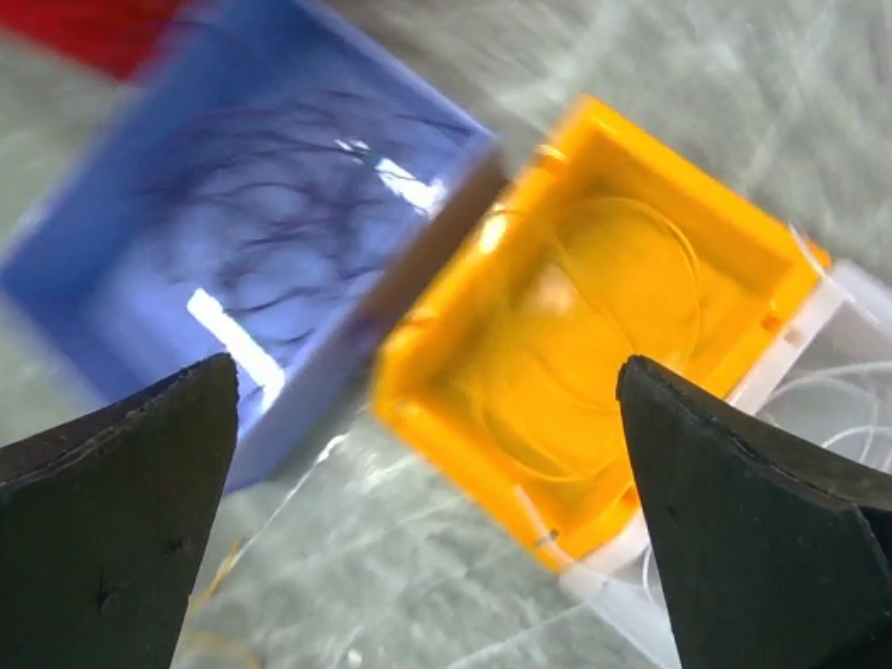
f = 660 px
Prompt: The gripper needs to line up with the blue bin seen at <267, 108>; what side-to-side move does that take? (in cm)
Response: That's 10.6 centimeters to the left.

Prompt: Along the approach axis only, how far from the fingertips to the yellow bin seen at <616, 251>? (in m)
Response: Roughly 0.157 meters.

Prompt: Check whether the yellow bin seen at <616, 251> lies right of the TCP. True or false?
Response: true

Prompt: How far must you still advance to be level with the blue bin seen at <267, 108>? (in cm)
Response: Still 25.1 centimeters.

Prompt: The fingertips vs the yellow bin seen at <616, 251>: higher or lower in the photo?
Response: In the photo, the fingertips appear lower than the yellow bin seen at <616, 251>.

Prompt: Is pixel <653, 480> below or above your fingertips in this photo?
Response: Pixel <653, 480> appears below the fingertips in the photo.

